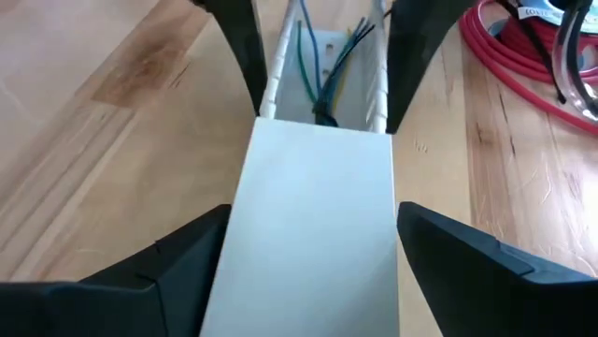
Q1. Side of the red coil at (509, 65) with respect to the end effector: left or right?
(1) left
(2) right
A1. 2

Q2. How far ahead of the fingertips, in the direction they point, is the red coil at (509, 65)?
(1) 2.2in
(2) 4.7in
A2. 2

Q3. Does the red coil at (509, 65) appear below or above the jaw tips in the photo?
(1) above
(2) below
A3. 1

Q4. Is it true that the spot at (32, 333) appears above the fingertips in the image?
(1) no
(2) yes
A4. 1

